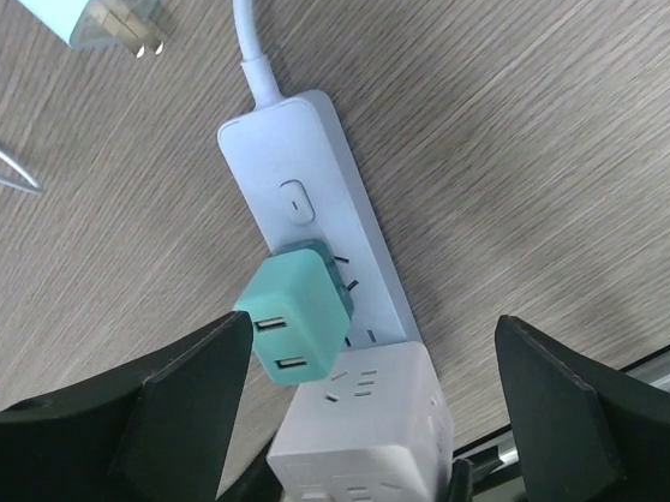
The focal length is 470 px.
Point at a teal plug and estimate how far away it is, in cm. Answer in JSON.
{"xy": [293, 320], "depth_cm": 16.1}
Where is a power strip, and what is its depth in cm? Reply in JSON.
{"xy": [307, 181], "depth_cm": 18.4}
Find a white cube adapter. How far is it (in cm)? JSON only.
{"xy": [359, 449], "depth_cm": 16.9}
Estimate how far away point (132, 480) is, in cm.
7.8
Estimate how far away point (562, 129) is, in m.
0.186
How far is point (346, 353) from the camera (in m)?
0.218
